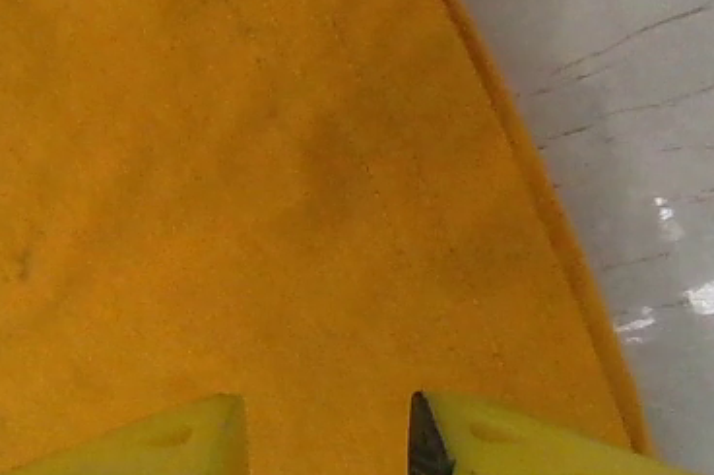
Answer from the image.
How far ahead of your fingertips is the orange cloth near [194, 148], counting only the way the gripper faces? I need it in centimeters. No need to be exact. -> That'd be 4 centimetres.
